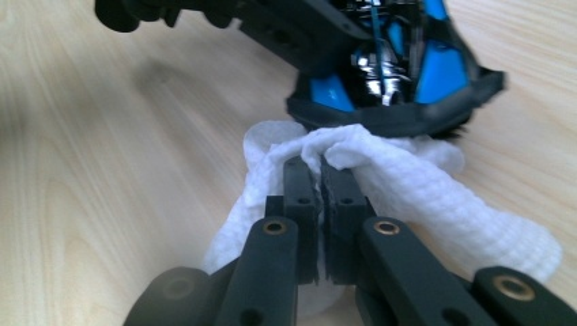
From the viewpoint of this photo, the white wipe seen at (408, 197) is 82 millimetres away.
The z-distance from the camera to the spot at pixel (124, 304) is 116 millimetres.
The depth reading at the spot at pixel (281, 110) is 151 millimetres.
